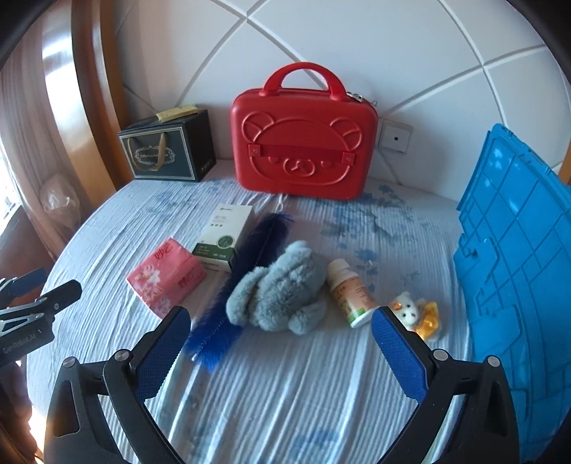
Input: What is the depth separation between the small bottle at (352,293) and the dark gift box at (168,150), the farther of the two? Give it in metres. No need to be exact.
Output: 0.19 meters farther.
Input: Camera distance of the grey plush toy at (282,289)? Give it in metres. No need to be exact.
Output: 0.27 meters or so.
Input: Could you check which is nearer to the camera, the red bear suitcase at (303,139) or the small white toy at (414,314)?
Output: Going with the small white toy.
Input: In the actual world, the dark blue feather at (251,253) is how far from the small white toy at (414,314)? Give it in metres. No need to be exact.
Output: The distance is about 0.28 meters.
